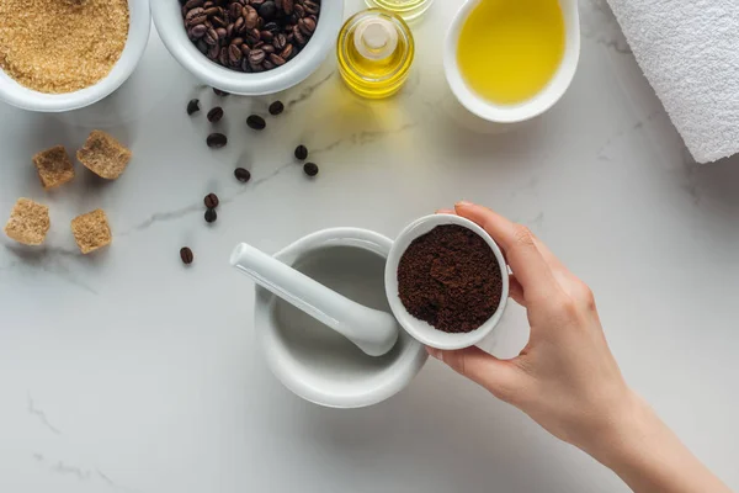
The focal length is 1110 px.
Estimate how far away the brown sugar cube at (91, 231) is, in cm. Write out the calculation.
Edges: (85, 213), (98, 250)
Actual span: about 2.5 cm
Apparent span = sqrt((98 - 85)^2 + (250 - 213)^2) = 39 px
Distance from the camera = focal length * actual span / apparent span = 1110 * 2.5 / 39 = 71.2 cm
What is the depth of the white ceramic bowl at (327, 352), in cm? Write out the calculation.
Edges: (341, 227), (341, 408)
Actual span: about 10.5 cm
Apparent span = 408 - 227 = 181 px
Distance from the camera = focal length * actual span / apparent span = 1110 * 10.5 / 181 = 64.4 cm
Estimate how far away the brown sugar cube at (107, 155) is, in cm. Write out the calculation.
Edges: (84, 141), (124, 170)
Actual span: about 3.1 cm
Apparent span = sqrt((124 - 84)^2 + (170 - 141)^2) = 49 px
Distance from the camera = focal length * actual span / apparent span = 1110 * 3.1 / 49 = 70.2 cm
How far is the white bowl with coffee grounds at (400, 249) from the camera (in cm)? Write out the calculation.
Edges: (449, 213), (449, 350)
Actual span: about 7.7 cm
Apparent span = 350 - 213 = 137 px
Distance from the camera = focal length * actual span / apparent span = 1110 * 7.7 / 137 = 62.4 cm
